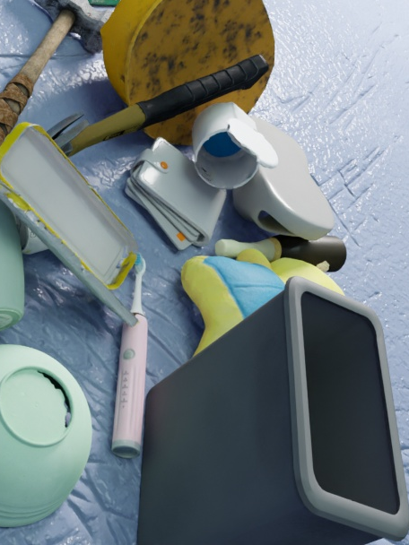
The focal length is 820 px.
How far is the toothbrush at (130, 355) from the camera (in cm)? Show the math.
Opposite edges: (140, 255), (126, 457)
Real size across the line of sight ≈ 19.7 cm
Apparent size = sqrt((140 - 126)^2 + (457 - 255)^2) = 202 px
Distance = focal length * real size / apparent size = 820 * 19.7 / 202 = 80.0 cm
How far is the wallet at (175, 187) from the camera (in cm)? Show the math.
Opposite edges: (135, 161), (213, 232)
Real size across the line of sight ≈ 12.0 cm
Apparent size = sqrt((213 - 135)^2 + (232 - 161)^2) = 105 px
Distance = focal length * real size / apparent size = 820 * 12.0 / 105 = 93.7 cm
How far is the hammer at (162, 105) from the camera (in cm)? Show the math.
Opposite edges: (61, 147), (269, 65)
Real size across the line of sight ≈ 24.1 cm
Apparent size = sqrt((269 - 61)^2 + (147 - 65)^2) = 224 px
Distance = focal length * real size / apparent size = 820 * 24.1 / 224 = 88.2 cm
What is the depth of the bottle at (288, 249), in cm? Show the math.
Opposite edges: (214, 253), (346, 253)
Real size across the line of sight ≈ 15.5 cm
Apparent size = 346 - 214 = 132 px
Distance = focal length * real size / apparent size = 820 * 15.5 / 132 = 96.3 cm
